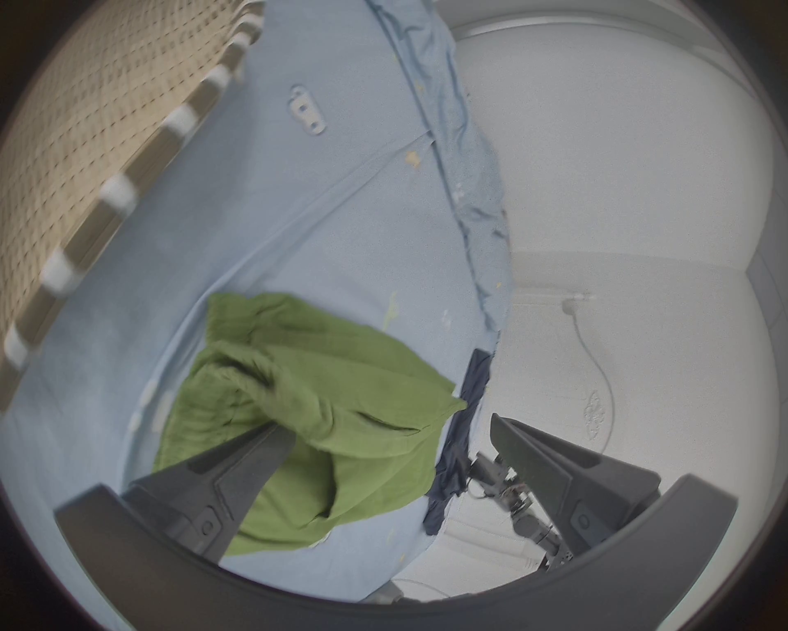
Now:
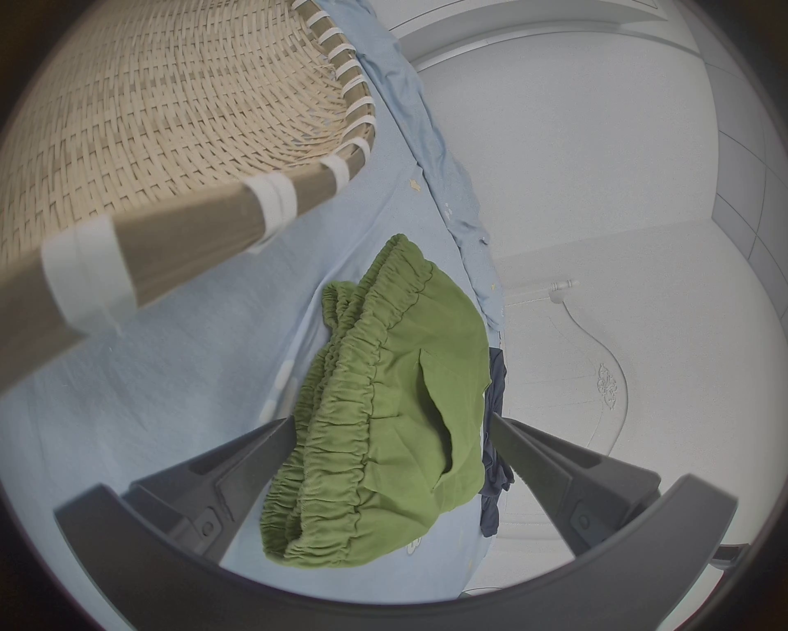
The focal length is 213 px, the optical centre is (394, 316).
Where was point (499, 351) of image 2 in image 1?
[488, 355]
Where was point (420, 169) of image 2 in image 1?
[429, 140]
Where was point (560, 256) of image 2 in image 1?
[583, 264]
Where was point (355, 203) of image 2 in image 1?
[290, 182]
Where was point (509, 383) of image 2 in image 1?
[496, 386]
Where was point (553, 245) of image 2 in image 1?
[579, 251]
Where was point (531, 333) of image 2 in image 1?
[532, 338]
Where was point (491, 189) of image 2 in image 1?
[525, 178]
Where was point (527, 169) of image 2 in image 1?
[568, 164]
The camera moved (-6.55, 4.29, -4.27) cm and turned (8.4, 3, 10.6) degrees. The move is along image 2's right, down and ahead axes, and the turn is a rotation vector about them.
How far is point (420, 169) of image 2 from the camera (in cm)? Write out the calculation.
In image 1: (429, 140)
Lens distortion: too large to triangulate
Estimated depth ≈ 42.2 cm
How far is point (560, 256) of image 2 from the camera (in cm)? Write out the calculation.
In image 1: (583, 264)
Lens distortion: too large to triangulate
Estimated depth ≈ 137.9 cm
